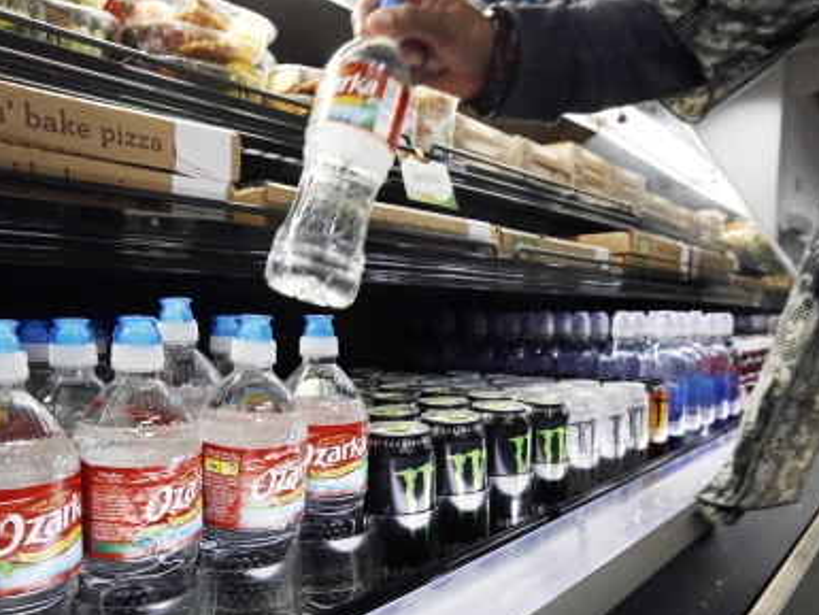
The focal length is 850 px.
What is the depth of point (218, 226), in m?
0.535
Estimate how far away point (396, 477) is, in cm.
69.5
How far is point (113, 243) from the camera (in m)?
0.475
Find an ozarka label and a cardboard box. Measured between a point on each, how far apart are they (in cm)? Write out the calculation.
Ozarka label: at (1, 539), depth ≈ 40.8 cm
Cardboard box: at (377, 215), depth ≈ 68.5 cm
Offset across the image ≈ 28.1 cm
Depth offset = 68.5 - 40.8 = 27.7 cm
Straight-line distance = sqrt(offset across the image^2 + depth offset^2) = sqrt(28.1^2 + 27.7^2) = 39.5 cm
